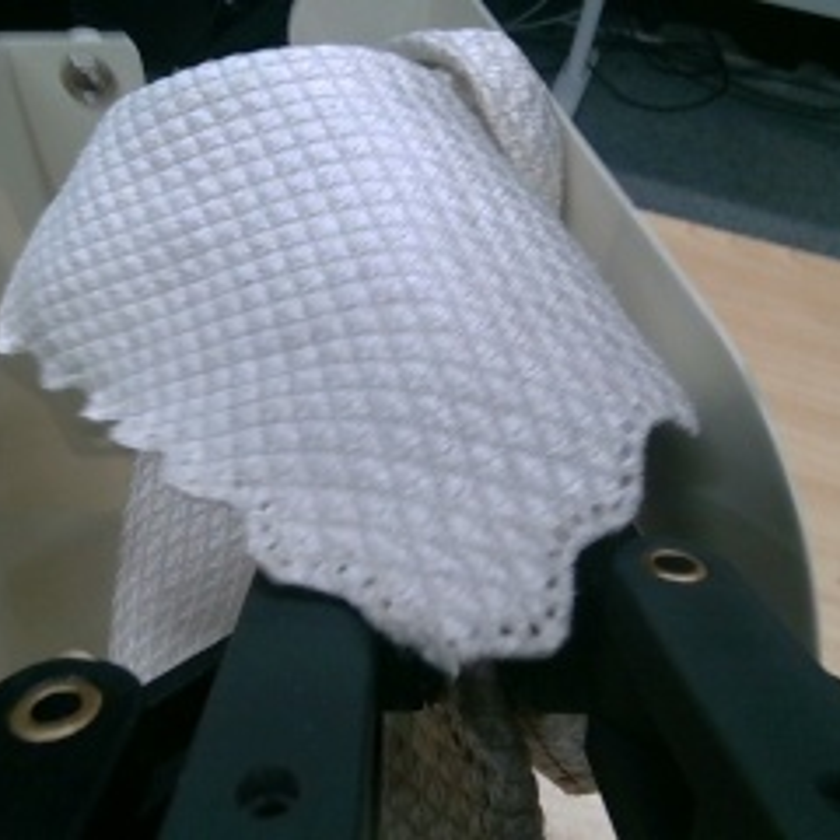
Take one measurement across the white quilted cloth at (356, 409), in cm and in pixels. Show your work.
True size ≈ 6.8 cm
Opposite edges: (214, 63), (460, 662)
Size in the image = √((460 - 214)² + (662 - 63)²) = 648 px
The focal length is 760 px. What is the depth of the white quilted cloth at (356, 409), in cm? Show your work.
Distance = focal length × true size / size in the image = 760 × 6.8 / 648 = 8.0 cm
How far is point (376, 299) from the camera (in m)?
0.08
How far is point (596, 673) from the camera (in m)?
0.08
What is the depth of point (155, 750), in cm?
6.4
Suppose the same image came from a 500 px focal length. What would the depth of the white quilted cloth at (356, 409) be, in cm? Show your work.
Distance = focal length × true size / size in the image = 500 × 6.8 / 648 = 5.2 cm
